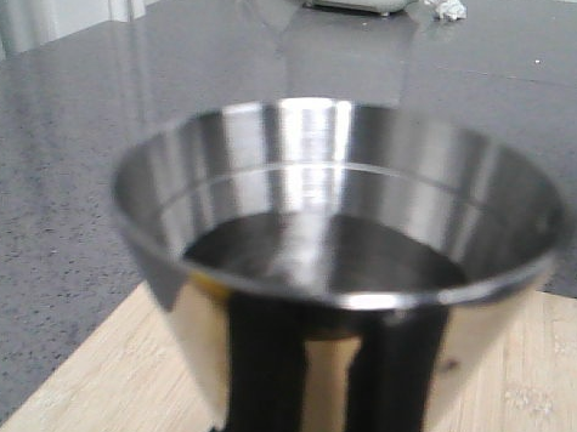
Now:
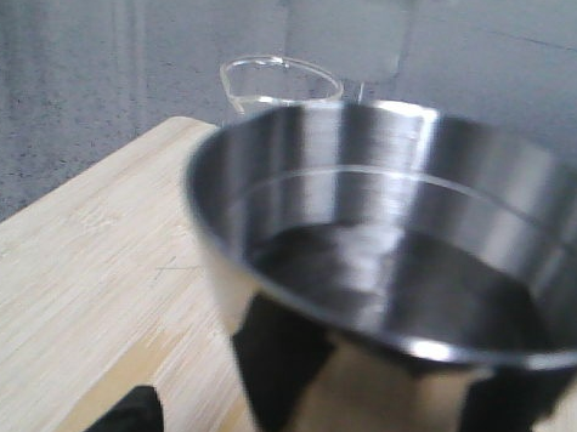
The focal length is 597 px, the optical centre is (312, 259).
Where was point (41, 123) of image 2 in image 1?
[79, 233]
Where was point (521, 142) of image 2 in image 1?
moved
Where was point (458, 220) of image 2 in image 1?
moved
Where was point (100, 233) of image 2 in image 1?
[157, 362]
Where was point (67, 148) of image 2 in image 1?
[107, 259]
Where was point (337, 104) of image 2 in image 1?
moved
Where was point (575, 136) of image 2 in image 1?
out of view
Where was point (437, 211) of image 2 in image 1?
moved
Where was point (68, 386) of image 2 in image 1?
out of view
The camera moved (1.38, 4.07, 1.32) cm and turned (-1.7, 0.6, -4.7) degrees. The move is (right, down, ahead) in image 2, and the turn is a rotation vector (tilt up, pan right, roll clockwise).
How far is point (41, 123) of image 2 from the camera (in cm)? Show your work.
Match in image 1: (79, 233)
Lens distortion: small
With the camera's turn undone = (79, 233) rotated by (1.7, -0.6, 4.7) degrees = (75, 196)
Parallax in y = 196 - 123 = 73 px
Pixels from centre = 196 - 259 = -63 px
Depth = (focal length × move down - pixels from centre × move ahead) / parallax = (597 × 4.07 - (-63) × 1.32) / 73 = (2429.79 - (-83.16)) / 73 = 2512.95 / 73 = 34.4 cm
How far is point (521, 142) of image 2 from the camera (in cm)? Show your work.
Match in image 1: it moved, so can't triangulate
Depth ≈ 8.6 cm
